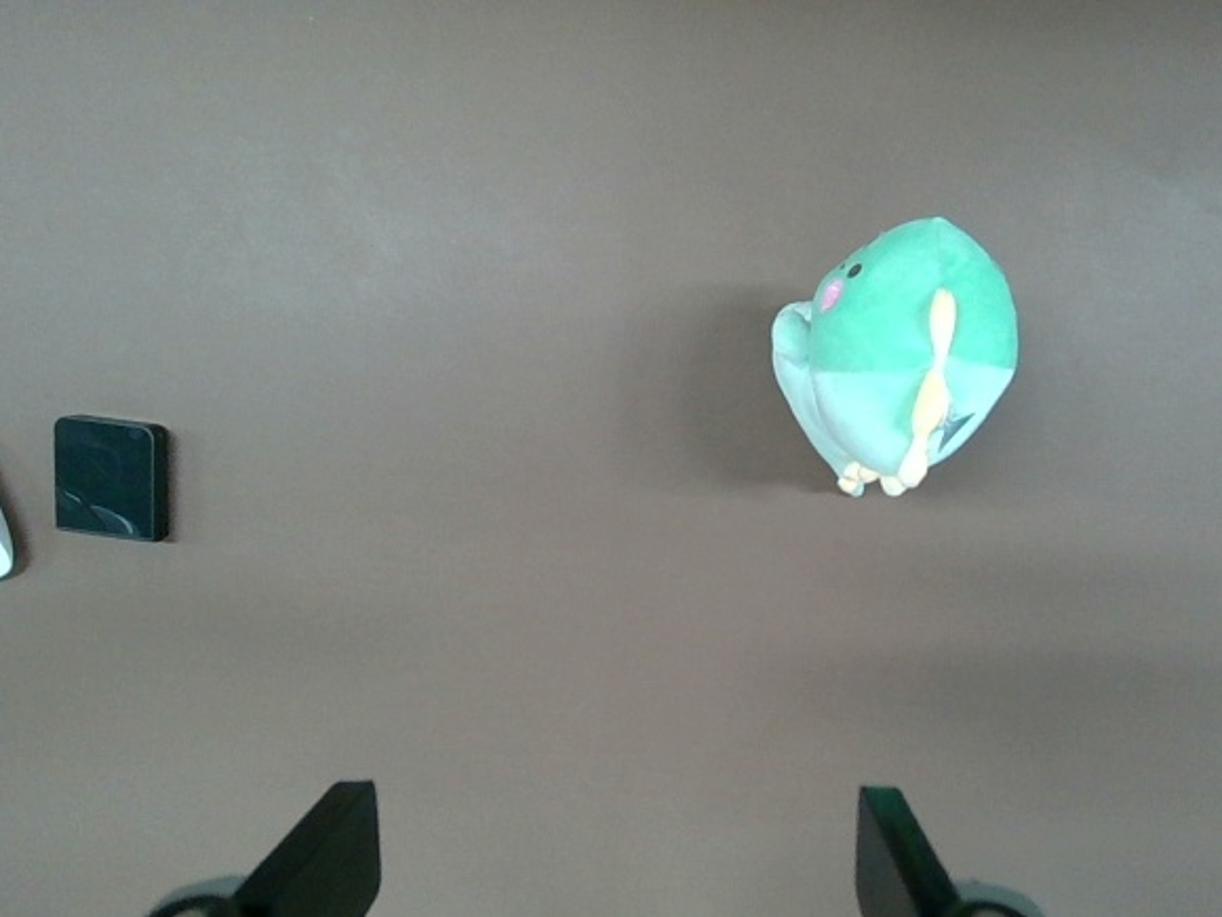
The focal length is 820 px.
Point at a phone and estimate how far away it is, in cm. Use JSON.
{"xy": [112, 479], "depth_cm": 57.5}
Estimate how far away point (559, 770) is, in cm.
61.7
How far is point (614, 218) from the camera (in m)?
0.547
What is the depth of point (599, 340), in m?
0.561
